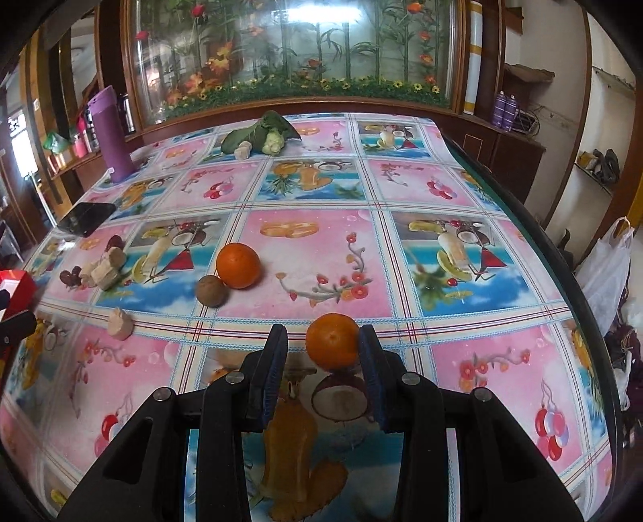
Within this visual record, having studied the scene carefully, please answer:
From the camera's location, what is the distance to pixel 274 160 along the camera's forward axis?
35.4 centimetres

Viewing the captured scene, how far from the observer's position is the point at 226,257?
0.162 m

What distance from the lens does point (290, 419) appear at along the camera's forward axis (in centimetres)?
11.4

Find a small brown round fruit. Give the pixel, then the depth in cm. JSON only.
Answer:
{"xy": [212, 291], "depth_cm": 15.7}

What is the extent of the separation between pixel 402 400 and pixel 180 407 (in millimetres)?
74

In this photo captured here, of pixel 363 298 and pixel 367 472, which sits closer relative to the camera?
pixel 367 472

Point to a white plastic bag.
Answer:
(607, 273)

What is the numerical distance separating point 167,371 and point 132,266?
0.436ft

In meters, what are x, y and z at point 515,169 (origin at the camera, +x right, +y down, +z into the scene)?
(1.093, -0.551, 0.970)

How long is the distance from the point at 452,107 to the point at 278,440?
4.835ft

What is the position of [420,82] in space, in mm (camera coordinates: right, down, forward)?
(522, -965, 931)

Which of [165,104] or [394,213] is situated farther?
[165,104]

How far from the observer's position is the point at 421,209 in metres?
0.251

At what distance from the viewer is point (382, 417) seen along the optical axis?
0.213 ft

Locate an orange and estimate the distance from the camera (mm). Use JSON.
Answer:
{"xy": [332, 341], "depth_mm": 121}

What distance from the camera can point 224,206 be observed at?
0.851ft

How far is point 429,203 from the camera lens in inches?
10.23

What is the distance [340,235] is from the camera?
21.9 cm

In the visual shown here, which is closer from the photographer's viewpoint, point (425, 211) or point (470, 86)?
point (425, 211)

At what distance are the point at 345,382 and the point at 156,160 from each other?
1.895 feet
